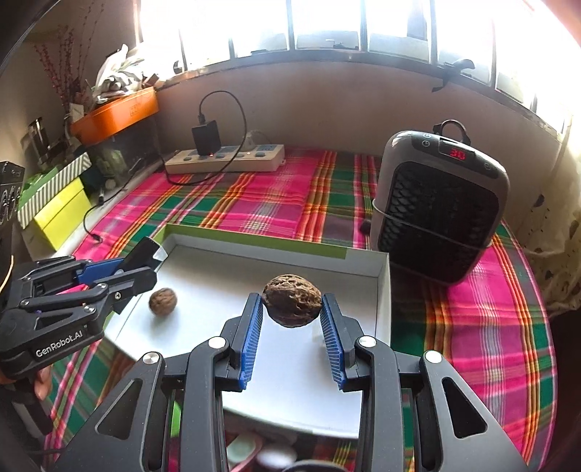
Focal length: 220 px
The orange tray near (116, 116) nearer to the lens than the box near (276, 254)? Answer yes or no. No
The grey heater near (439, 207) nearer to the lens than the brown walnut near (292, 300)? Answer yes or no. No
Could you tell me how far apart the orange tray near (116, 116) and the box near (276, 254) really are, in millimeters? 480 mm
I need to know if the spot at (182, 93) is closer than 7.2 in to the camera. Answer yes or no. No
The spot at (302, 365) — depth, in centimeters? 15.3 cm
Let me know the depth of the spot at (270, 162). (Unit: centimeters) 36.7 cm
